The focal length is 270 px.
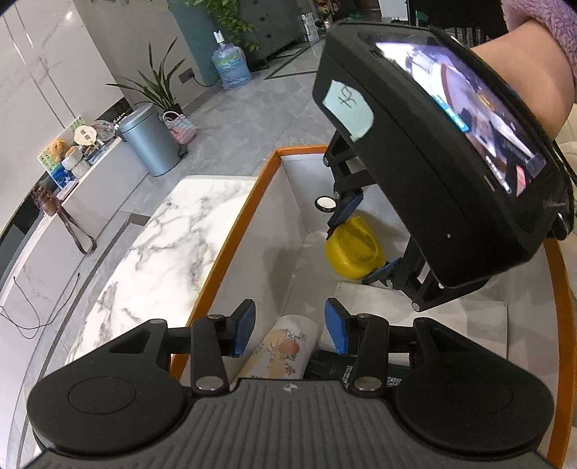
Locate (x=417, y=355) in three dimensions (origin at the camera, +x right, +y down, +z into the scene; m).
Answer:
(0.043, 0.039, 0.078)

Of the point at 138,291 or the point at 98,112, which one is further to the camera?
the point at 98,112

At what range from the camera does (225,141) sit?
1.404m

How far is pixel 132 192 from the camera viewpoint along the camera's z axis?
1.421 m

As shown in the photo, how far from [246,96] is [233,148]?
766mm

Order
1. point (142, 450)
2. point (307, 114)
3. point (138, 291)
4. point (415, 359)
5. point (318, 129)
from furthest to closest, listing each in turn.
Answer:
1. point (307, 114)
2. point (318, 129)
3. point (138, 291)
4. point (415, 359)
5. point (142, 450)

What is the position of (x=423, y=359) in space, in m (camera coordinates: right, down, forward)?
(0.039, 0.035, 0.067)

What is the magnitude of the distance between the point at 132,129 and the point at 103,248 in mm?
646

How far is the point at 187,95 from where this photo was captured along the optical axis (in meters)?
1.891

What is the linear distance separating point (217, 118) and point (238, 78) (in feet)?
2.147

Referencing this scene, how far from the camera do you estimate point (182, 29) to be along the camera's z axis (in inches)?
61.72

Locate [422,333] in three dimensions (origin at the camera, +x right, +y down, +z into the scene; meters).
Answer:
(0.046, 0.032, 0.082)

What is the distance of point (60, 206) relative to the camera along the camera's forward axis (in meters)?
1.024

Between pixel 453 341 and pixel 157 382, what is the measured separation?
0.091m

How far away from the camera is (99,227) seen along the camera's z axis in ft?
4.146

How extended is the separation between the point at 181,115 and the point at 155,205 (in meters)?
0.701

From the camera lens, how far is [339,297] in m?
0.228

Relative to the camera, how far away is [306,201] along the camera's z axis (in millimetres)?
260

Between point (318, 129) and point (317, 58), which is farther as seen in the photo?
point (317, 58)

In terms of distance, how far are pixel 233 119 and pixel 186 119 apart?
311mm

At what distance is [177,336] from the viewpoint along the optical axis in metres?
0.091

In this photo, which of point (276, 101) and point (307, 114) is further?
point (276, 101)

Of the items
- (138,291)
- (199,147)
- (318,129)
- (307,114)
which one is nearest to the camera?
(138,291)
